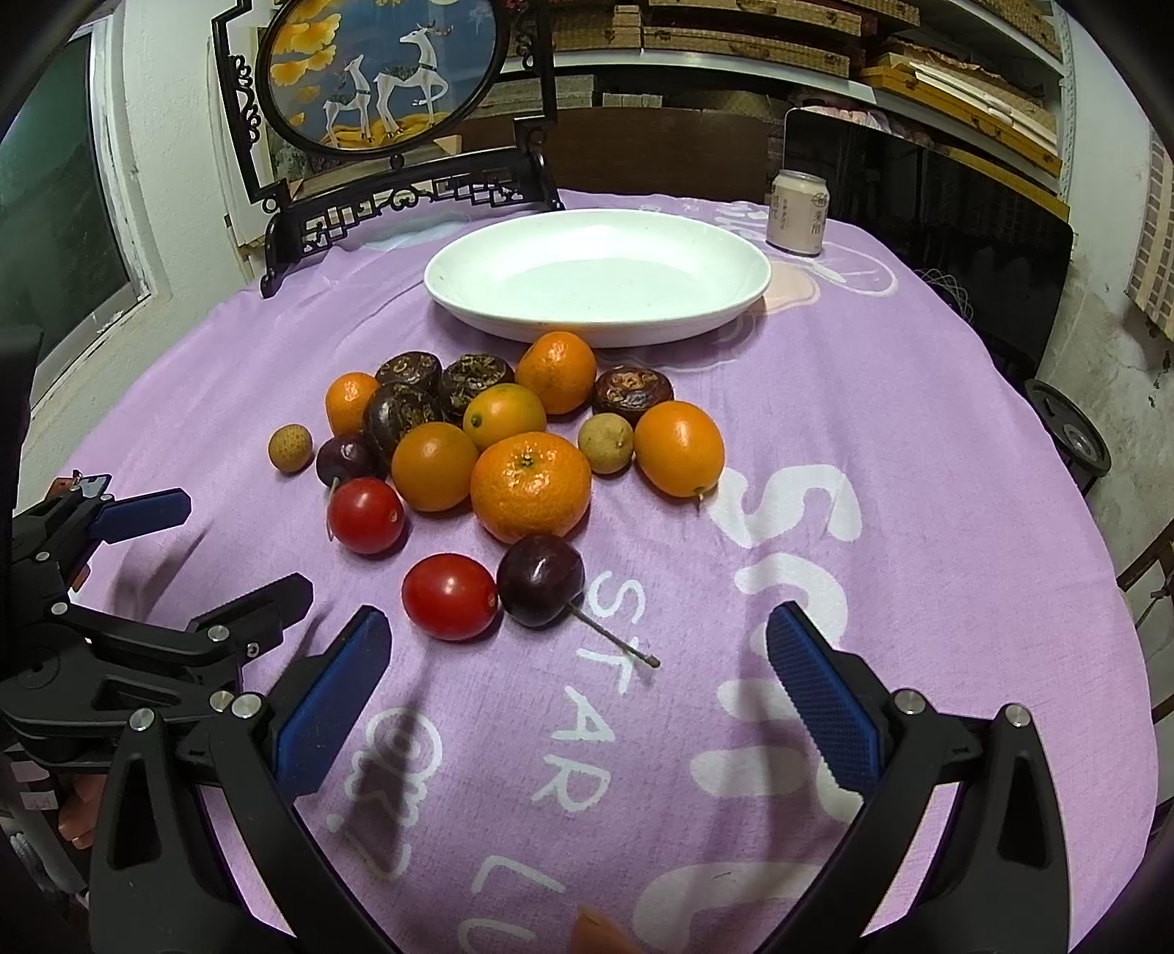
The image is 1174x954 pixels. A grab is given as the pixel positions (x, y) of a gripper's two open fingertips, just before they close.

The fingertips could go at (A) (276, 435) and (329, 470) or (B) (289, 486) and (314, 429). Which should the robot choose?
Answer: B

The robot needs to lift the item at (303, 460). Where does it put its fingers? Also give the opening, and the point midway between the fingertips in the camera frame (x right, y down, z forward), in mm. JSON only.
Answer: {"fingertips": [[241, 482], [351, 420]], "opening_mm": 74, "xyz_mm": [-155, -15, 208]}

